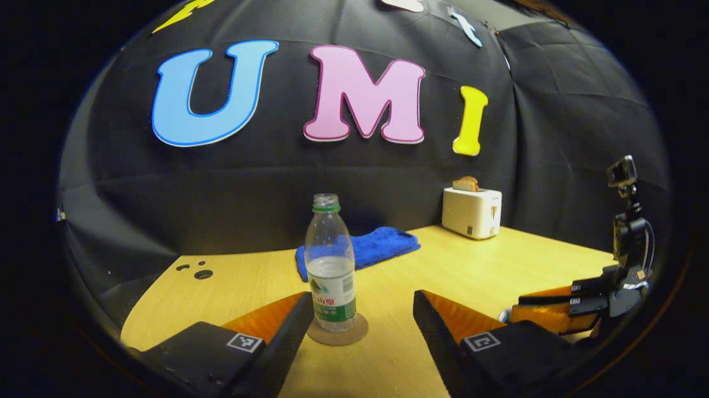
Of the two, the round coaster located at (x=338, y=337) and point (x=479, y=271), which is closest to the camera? Going with the round coaster located at (x=338, y=337).
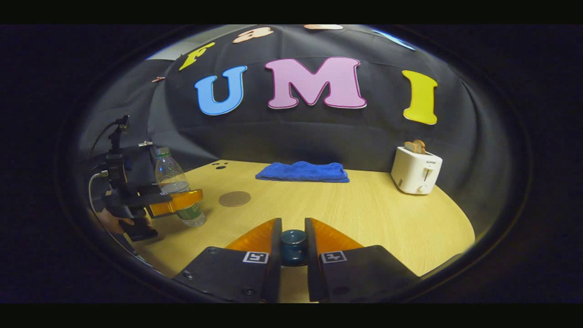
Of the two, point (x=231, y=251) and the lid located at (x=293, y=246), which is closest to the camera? Going with point (x=231, y=251).
